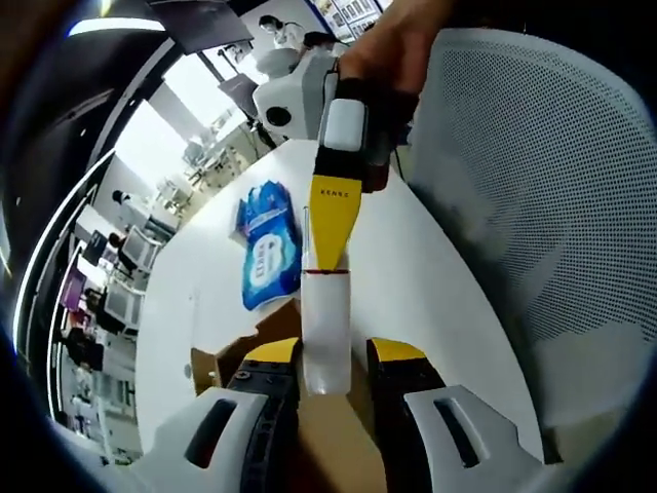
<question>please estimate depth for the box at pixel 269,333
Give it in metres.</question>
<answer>about 0.240m</answer>
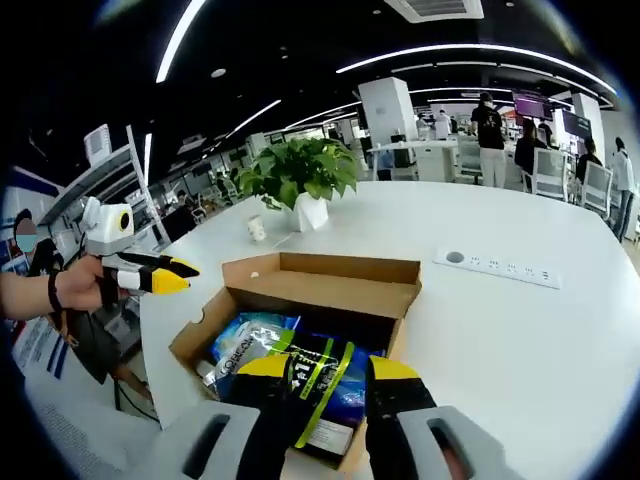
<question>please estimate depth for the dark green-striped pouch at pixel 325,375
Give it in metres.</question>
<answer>about 0.180m</answer>
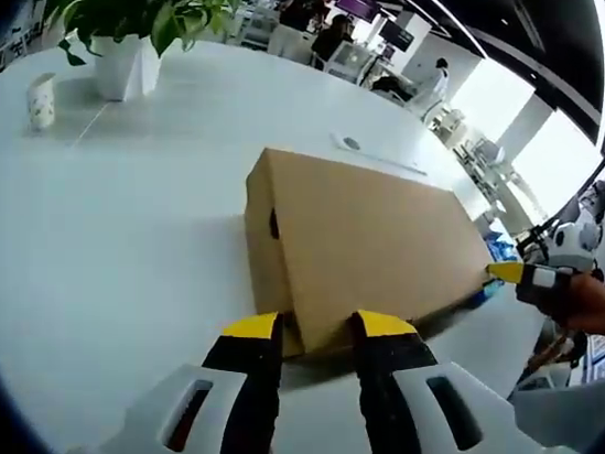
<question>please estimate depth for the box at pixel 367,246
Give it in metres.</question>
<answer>about 0.157m</answer>
